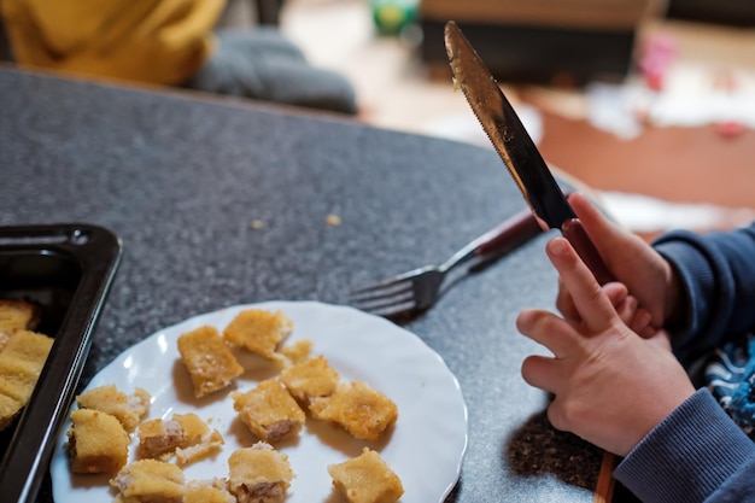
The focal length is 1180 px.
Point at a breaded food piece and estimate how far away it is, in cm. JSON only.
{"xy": [357, 410], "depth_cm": 58.6}
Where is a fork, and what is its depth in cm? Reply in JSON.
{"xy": [433, 275], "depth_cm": 68.3}
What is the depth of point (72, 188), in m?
0.780
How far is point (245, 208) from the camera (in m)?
0.760
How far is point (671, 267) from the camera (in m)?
0.678
